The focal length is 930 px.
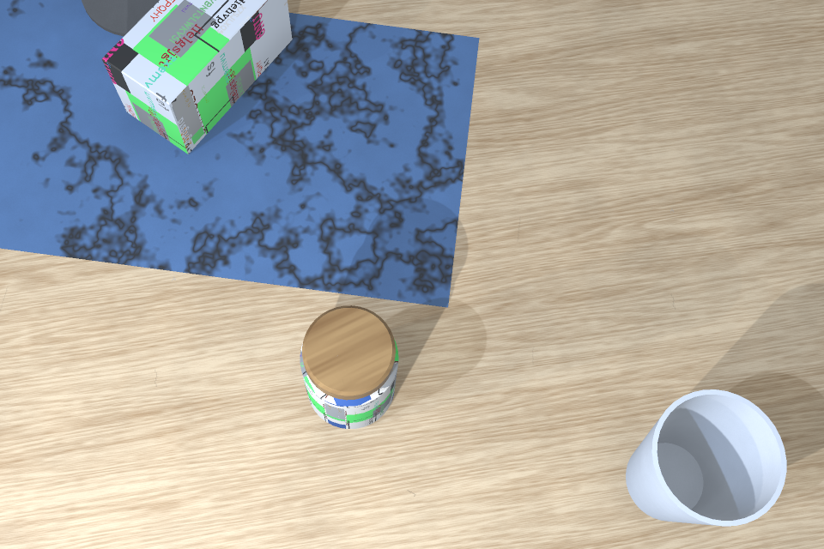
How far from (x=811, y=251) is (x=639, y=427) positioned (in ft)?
0.635

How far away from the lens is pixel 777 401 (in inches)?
25.72

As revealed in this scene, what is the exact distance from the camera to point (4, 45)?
2.363 ft

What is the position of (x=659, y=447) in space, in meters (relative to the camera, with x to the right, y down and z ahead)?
(0.168, 0.118, 0.634)

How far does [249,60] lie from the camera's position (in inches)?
27.20

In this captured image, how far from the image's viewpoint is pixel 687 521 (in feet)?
1.822

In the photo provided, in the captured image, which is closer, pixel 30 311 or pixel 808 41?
pixel 30 311

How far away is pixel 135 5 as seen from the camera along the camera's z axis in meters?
0.734

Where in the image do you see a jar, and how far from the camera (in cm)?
[349,366], 54.5 cm

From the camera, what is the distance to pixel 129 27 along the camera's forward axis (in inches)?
28.60

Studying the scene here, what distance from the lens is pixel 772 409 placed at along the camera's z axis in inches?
25.64

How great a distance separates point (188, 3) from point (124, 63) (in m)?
0.064

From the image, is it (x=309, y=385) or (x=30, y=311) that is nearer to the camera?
(x=309, y=385)

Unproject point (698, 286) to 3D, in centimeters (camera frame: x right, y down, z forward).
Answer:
(20.9, 0.8, 68.0)

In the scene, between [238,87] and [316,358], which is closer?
[316,358]

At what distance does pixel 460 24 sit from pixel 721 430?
373 millimetres

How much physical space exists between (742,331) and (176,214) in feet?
1.370

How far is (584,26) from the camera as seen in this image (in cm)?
75.2
